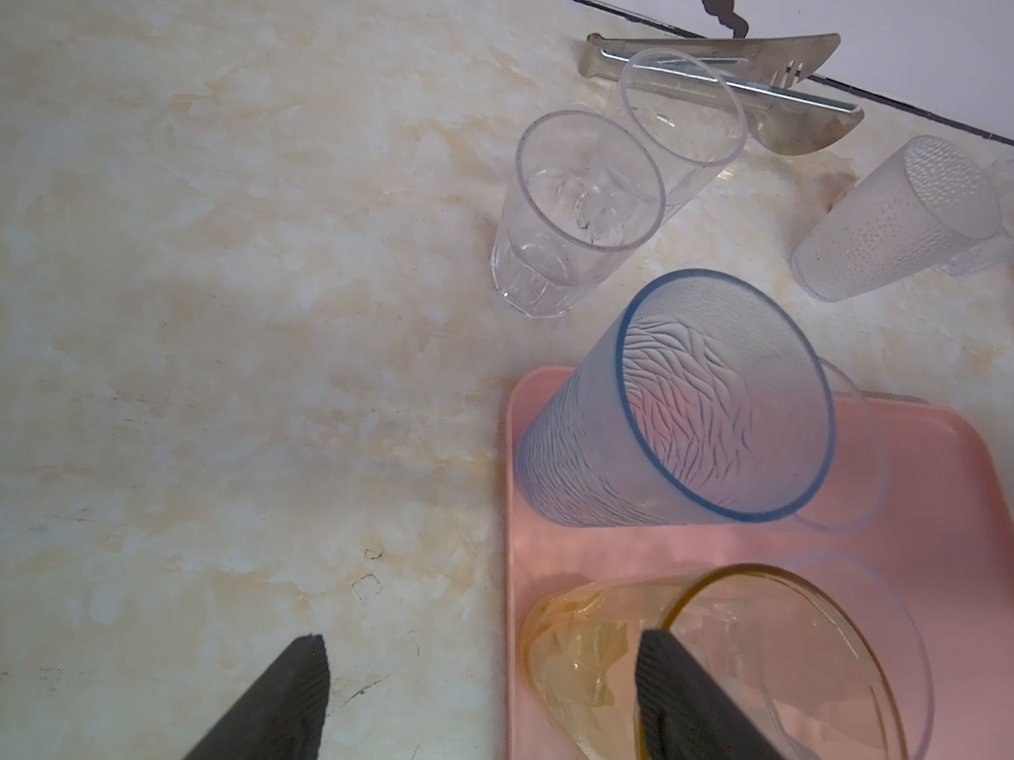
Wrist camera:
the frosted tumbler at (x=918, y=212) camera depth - 29 centimetres
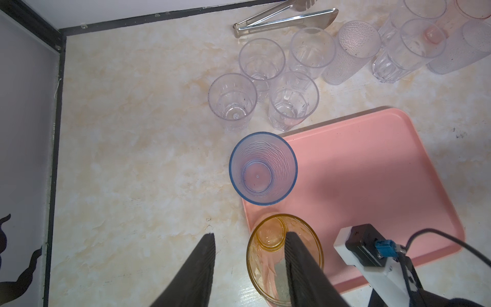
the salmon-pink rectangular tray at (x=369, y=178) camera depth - 34 centimetres
